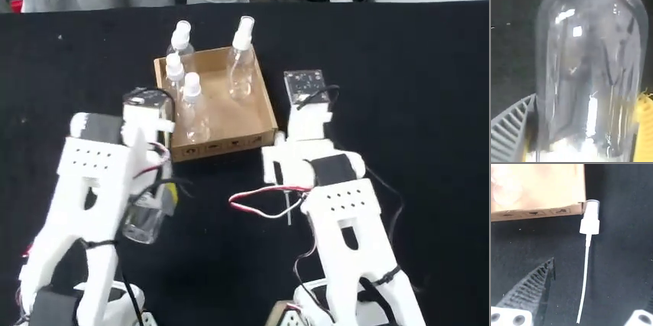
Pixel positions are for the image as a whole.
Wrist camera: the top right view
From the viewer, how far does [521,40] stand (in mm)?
206

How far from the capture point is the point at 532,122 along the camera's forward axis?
11.9cm

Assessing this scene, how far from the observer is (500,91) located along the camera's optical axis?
9.10 inches

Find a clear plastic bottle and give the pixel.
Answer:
(590, 42)

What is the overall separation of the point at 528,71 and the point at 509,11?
0.051 meters

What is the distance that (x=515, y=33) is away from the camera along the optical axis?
203 millimetres

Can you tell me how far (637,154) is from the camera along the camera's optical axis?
95 mm

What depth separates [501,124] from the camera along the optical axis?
4.37 inches

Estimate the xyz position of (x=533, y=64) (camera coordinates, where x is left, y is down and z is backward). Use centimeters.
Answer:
(3.1, -1.3, -21.7)

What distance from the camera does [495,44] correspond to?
0.681 ft

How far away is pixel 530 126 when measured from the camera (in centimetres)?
11.7

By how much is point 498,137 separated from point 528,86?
0.126 meters

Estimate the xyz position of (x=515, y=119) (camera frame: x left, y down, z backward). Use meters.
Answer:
(0.024, 0.016, -0.115)
